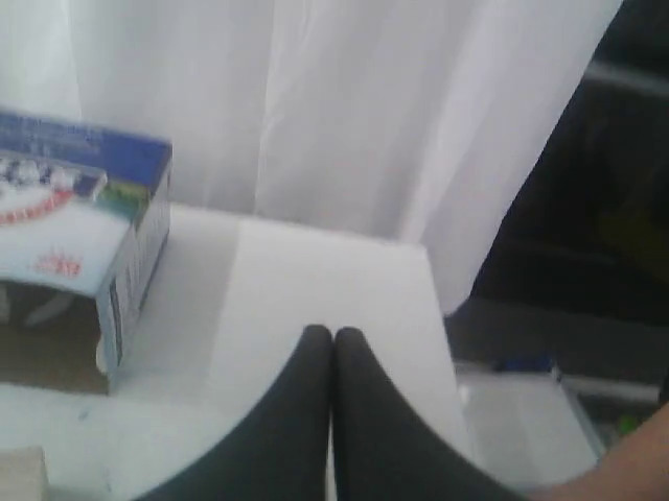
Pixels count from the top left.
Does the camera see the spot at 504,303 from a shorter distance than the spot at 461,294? no
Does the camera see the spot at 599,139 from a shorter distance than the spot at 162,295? no
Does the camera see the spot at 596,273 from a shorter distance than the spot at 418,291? no
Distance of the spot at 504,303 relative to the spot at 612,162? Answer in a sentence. Measured in 3D, the distance from the spot at 612,162 to the spot at 504,303 is 0.73 metres.
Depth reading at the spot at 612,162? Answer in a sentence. The z-distance from the camera to the spot at 612,162 is 1.93 metres.
